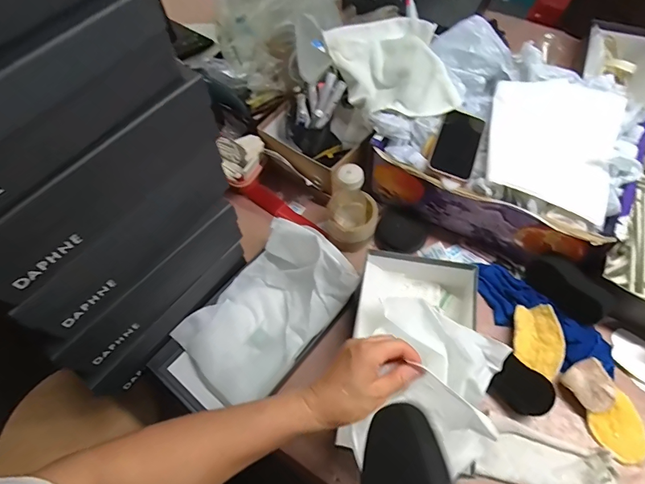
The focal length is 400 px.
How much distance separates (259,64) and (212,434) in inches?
27.46

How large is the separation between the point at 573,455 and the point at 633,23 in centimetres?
90.9

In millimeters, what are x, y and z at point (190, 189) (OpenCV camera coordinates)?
(-177, -71, 541)

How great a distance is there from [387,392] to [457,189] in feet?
1.236

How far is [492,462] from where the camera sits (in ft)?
1.872

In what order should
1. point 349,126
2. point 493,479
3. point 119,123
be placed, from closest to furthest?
point 119,123
point 493,479
point 349,126

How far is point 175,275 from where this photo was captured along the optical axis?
0.592 metres

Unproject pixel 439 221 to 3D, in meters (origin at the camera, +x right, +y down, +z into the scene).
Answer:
(0.217, -0.038, 0.746)

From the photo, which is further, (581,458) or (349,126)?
(349,126)

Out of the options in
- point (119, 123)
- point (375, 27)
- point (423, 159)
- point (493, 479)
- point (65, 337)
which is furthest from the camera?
point (375, 27)

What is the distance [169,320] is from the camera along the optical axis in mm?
632

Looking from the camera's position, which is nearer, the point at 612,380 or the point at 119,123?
the point at 119,123

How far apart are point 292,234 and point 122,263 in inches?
11.67

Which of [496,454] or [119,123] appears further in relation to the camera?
[496,454]

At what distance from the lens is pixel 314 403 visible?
0.385 m

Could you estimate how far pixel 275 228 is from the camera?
71.8cm

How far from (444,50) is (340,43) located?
0.636 ft

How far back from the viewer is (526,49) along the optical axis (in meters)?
0.703

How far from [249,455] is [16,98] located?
1.166 ft

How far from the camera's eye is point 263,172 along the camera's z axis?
0.835 metres

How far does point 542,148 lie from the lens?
26.31 inches

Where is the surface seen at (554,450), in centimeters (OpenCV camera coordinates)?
(33.5, 30.1, 58.1)

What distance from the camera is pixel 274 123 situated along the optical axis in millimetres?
825
